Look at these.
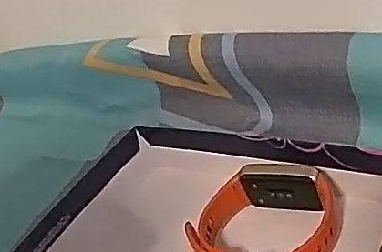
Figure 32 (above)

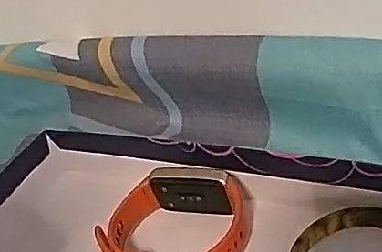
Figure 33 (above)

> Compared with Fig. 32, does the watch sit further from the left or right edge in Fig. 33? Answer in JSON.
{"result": "right"}
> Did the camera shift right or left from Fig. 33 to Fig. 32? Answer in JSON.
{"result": "left"}
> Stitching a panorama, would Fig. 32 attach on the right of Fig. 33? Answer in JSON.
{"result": "no"}
